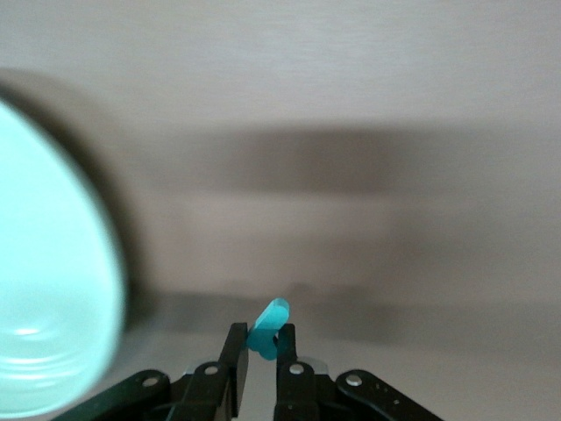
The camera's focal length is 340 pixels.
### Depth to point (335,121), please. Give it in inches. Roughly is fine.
6 in

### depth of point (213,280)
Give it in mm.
182 mm

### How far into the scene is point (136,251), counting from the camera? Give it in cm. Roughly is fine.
18 cm

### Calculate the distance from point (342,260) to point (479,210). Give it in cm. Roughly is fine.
7 cm

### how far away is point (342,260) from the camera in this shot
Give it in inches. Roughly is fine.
7 in

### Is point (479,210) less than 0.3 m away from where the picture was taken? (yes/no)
yes

